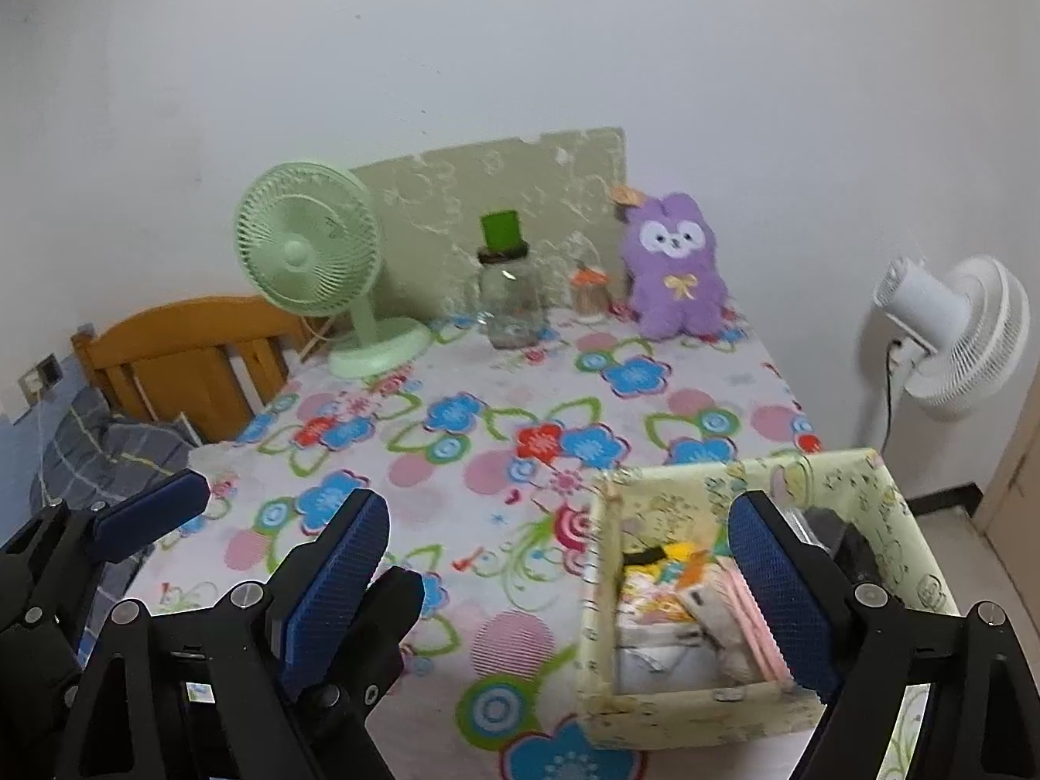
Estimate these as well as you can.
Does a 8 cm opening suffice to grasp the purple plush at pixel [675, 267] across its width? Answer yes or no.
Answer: No
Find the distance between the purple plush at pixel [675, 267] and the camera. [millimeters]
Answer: 616 mm
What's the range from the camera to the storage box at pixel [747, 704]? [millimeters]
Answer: 151 mm
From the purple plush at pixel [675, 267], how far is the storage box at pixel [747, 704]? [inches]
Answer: 21.5 in
